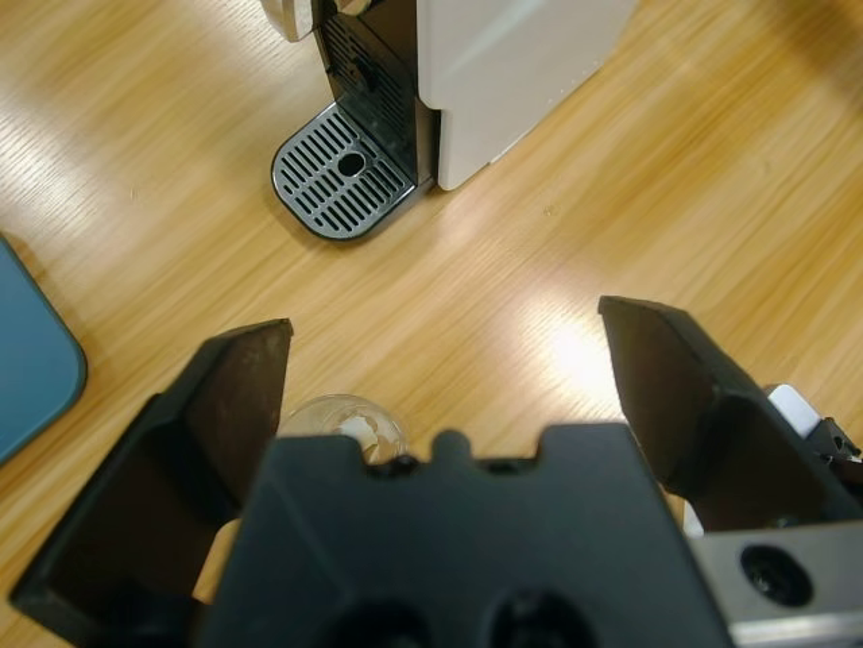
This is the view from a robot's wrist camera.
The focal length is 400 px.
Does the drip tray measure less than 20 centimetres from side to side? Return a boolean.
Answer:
True
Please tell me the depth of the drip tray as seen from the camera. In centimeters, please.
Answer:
Around 27.4 centimetres
